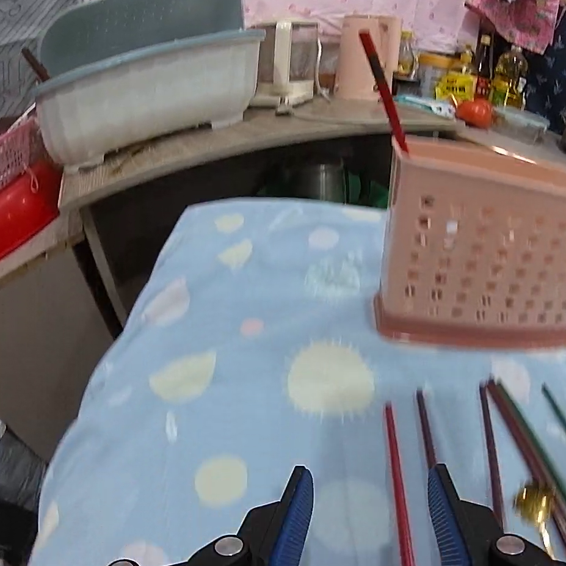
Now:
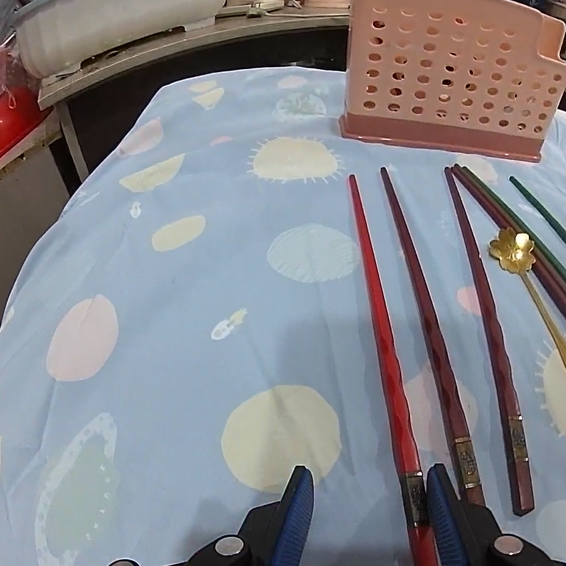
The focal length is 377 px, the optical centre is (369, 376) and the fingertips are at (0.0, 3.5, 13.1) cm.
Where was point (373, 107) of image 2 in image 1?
[412, 307]
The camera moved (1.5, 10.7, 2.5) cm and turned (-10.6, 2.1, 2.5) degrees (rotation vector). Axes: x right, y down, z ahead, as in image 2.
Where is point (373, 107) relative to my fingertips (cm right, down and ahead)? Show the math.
Match in image 1: (412, 307)
Lens distortion: too large to triangulate
Estimated depth ≈ 23.9 cm
Right of the camera ≈ 0.4 cm
Down from the camera ≈ -21.0 cm
From the fingertips = (right, down, depth) - fingertips = (0.4, -21.0, 23.9) - (0.0, 3.5, 13.1) = (0.4, -24.5, 10.8) cm
Would closing now pinch that exact spot? no
